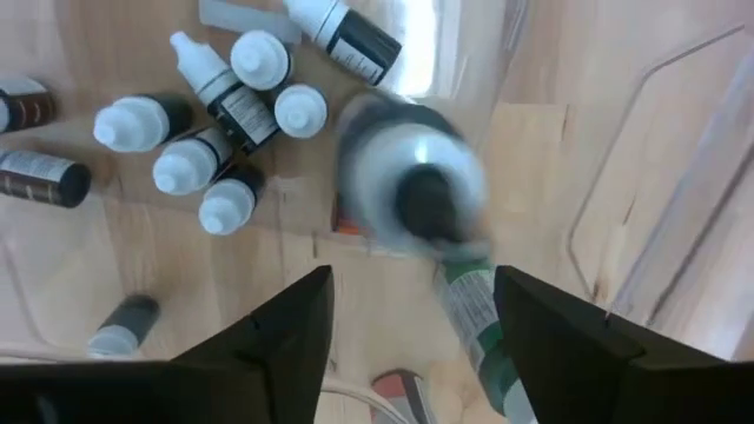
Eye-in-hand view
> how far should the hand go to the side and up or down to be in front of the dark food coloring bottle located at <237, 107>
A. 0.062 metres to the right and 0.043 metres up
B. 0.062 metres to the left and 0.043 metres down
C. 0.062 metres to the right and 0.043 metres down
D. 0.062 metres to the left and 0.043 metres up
D.
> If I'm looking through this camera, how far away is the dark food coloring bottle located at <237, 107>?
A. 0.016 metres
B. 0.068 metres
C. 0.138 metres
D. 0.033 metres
C.
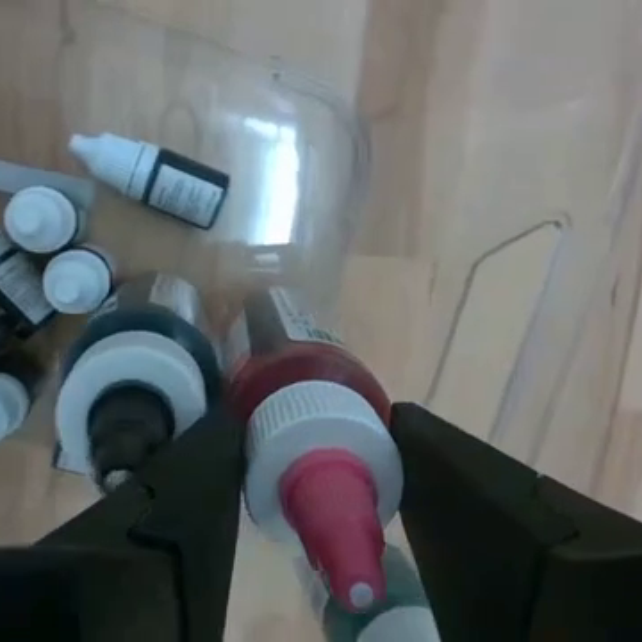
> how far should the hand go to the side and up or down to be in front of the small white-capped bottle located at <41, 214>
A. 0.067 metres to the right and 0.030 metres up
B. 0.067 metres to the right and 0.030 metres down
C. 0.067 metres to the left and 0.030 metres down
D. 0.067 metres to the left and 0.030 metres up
D.
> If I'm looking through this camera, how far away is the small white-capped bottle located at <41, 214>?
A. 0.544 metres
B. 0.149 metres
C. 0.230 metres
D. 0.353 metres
B.
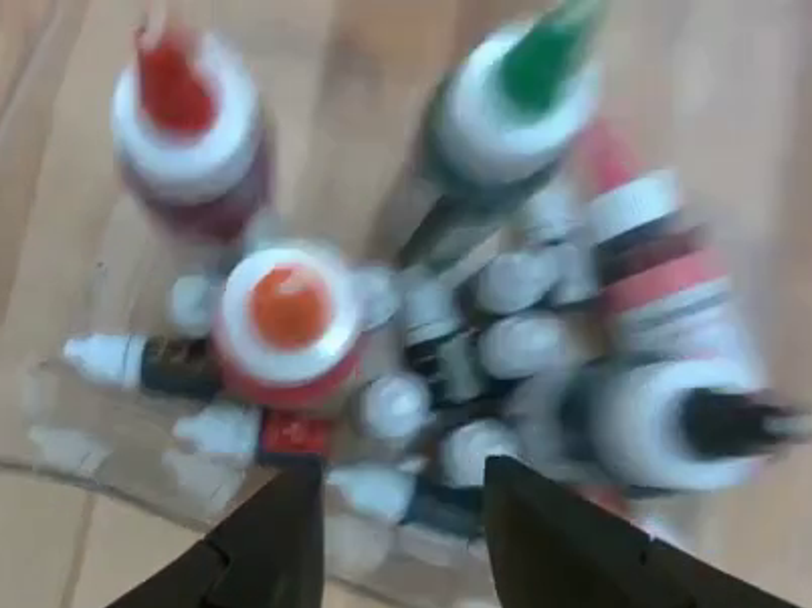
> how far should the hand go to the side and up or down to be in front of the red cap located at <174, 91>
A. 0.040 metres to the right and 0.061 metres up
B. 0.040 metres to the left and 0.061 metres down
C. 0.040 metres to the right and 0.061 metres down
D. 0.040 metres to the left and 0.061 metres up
D.
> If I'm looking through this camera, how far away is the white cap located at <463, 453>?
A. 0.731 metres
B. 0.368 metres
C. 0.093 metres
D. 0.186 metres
D.
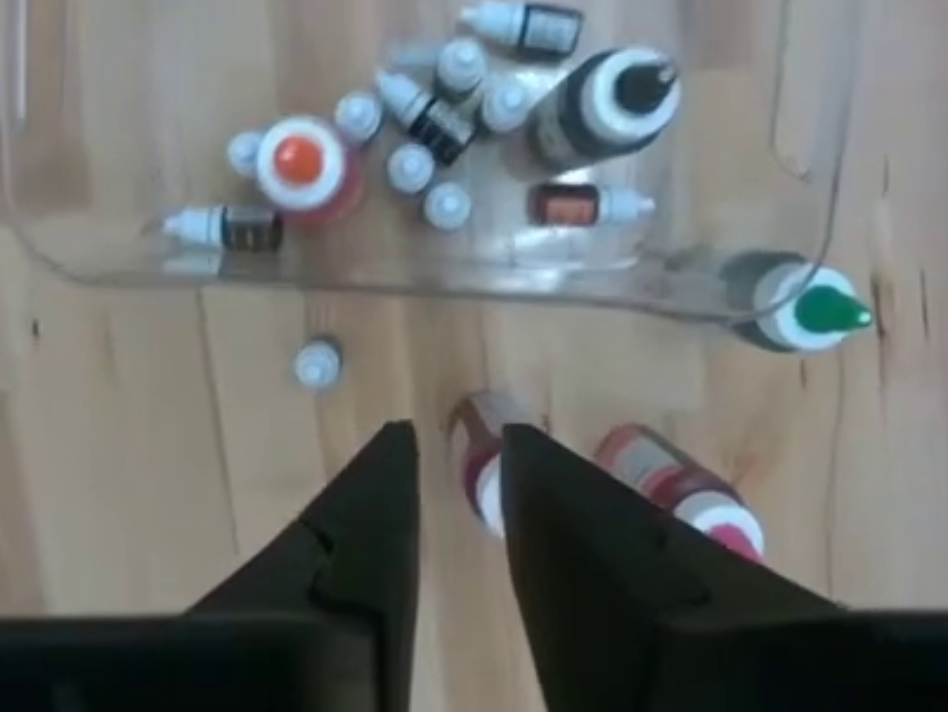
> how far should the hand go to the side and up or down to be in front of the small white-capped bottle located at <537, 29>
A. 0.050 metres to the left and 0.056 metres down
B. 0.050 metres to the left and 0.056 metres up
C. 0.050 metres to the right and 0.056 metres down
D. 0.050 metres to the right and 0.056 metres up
D.
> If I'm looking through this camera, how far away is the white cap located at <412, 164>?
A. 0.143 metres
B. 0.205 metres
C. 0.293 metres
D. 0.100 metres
C.
